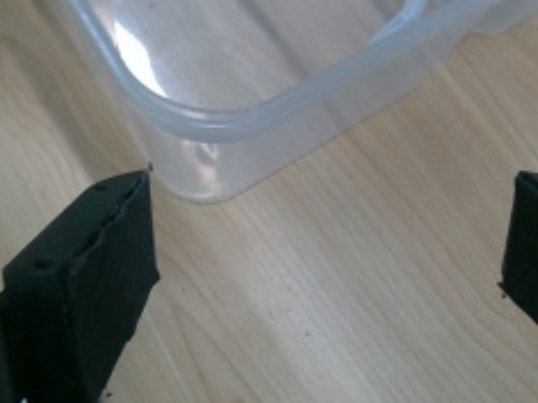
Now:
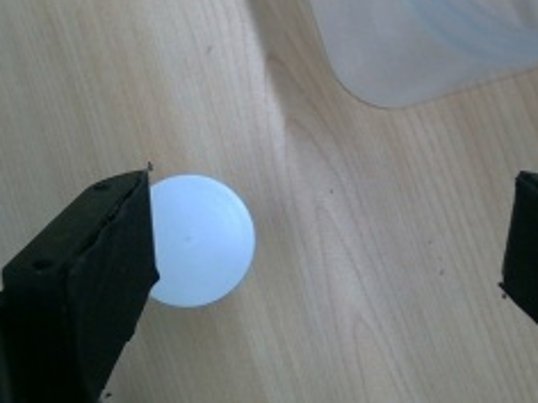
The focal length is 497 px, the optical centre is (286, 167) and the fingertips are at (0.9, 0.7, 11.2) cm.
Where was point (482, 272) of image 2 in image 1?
[344, 322]
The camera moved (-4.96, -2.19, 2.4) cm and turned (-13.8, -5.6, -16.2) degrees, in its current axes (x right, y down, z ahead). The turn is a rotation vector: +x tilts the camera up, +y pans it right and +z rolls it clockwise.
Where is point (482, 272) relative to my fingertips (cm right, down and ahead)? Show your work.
Same point in image 1: (344, 322)
Lens distortion: small
Without the rotation = (344, 322) rotated by (13.8, 5.6, 16.2) degrees = (362, 216)
Disparity in x = 362 − 482 = -120 px
Pixels from centre = 362 − 286 = 76 px
Depth = (focal length × move right − pixels from centre × move ahead) ÷ disparity = (497 × (-4.96) − 76 × 2.4) ÷ (-120) = (-2465.12 − 182.4) ÷ (-120) = -2647.52 ÷ (-120) = 22.1 cm
Right of the camera = (x − centre x) × depth ÷ focal length = (482 − 286) × 22.1 ÷ 497 = 8.7 cm
Down from the camera = (y − centre y) × depth ÷ focal length = (272 − 167) × 22.1 ÷ 497 = 4.7 cm
From the fingertips = (right, down, depth) − fingertips = (8.7, 4.7, 22.1) − (0.9, 0.7, 11.2) = (7.8, 4.0, 10.9) cm
Is that point where the fingertips would close? no
